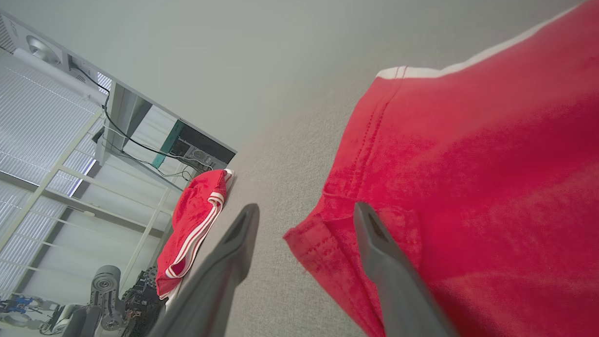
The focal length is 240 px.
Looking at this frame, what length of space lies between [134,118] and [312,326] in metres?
1.46

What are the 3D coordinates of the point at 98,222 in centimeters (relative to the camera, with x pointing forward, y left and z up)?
(199.5, 171.5, -46.3)

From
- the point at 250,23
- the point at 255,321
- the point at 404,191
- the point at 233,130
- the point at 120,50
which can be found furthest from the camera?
the point at 233,130

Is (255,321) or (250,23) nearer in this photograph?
(255,321)

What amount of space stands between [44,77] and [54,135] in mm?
492

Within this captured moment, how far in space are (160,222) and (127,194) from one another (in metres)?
0.38

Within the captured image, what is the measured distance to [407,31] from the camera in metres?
0.26

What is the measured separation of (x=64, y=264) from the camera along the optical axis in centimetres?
180.9

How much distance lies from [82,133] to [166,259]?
2.31 m

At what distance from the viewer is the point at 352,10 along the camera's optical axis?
54.9 centimetres

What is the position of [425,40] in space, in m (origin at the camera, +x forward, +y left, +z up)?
(0.224, -0.115, 0.117)

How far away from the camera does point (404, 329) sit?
0.06 metres

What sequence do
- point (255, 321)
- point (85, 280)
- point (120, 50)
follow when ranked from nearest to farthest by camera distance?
point (255, 321)
point (120, 50)
point (85, 280)

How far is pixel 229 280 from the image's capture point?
2.81 inches

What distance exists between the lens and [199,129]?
1006 mm

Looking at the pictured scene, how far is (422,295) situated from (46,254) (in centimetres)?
270.5

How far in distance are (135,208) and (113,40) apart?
188.6cm

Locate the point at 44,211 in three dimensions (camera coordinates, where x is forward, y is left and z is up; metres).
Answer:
(1.813, 2.003, -0.331)

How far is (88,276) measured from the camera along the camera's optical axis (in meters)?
1.87

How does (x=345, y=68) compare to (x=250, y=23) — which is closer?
(x=345, y=68)

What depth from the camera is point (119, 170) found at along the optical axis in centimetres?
219.2

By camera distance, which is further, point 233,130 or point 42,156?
point 42,156

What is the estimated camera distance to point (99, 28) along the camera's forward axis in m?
0.71
